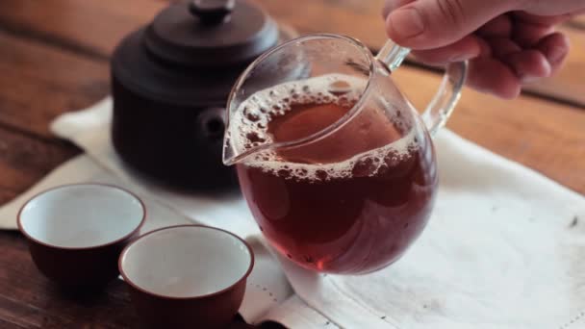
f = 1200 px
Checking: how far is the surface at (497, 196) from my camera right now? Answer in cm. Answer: around 65.0 cm
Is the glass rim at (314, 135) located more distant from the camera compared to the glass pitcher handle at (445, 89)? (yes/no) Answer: no
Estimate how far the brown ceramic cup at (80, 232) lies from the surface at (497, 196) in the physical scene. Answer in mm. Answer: around 225 mm
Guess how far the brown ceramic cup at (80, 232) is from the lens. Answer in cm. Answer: around 58.6 cm
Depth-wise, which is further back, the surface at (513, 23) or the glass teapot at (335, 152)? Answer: the surface at (513, 23)
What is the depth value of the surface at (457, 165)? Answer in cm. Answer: around 67.0 cm
